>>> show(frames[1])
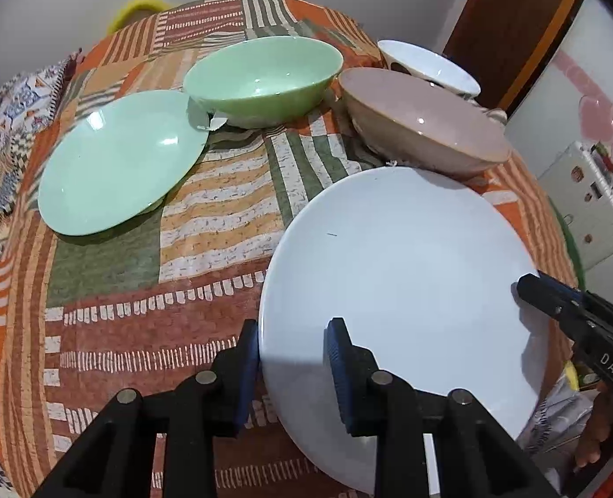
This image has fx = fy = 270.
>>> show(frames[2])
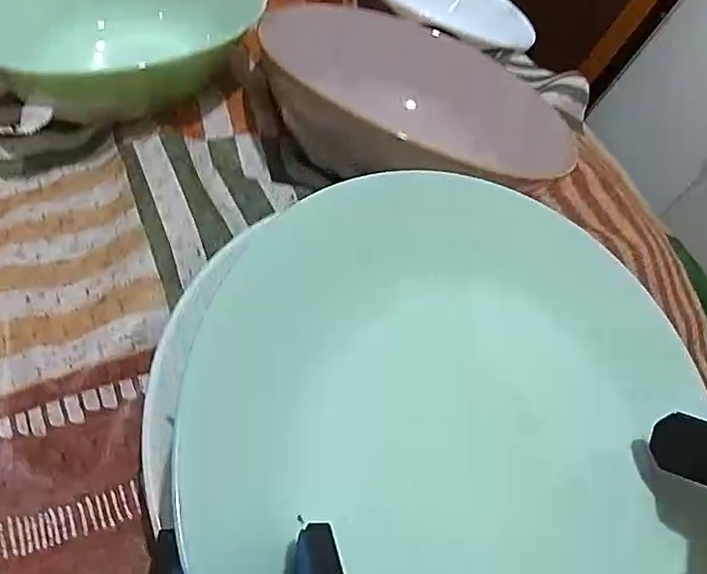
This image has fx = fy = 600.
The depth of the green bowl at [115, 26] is 29.1 cm.
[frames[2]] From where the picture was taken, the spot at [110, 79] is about 21.4 cm away.
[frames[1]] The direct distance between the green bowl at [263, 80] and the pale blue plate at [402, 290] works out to 24.9 cm.
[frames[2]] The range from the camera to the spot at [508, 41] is 38.8 cm.
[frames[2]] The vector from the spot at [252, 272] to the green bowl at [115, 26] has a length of 23.9 cm.
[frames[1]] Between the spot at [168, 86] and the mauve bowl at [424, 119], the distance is 29.4 cm.
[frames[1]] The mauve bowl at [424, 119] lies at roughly 23.0 cm from the camera.
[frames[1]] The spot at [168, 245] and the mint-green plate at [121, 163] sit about 11.7 cm from each other.
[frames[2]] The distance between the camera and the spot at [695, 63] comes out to 114.4 cm.
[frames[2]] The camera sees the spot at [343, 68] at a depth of 29.8 cm.
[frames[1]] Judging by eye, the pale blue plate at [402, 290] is 14.6 cm from the camera.
